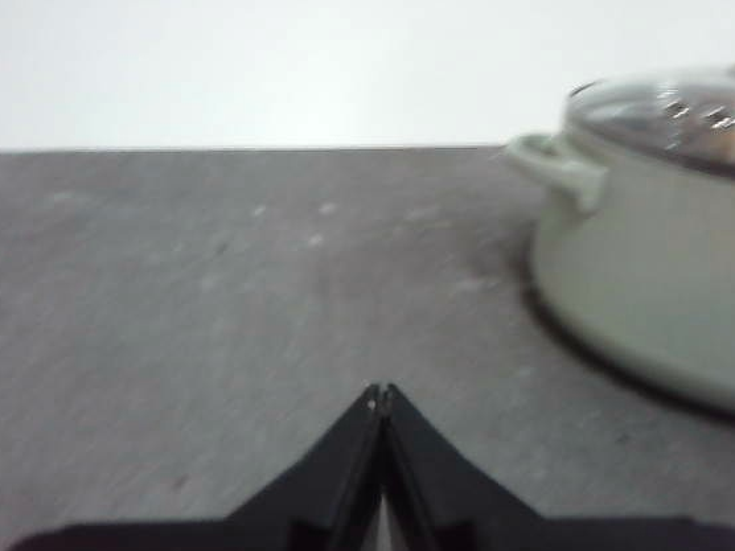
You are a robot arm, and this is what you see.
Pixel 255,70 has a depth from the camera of seventy-one centimetres.
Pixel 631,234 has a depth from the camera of thirty-one centimetres.
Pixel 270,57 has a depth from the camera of seventy centimetres.
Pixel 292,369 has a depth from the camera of thirty-six centimetres.
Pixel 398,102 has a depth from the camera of seventy-five centimetres.
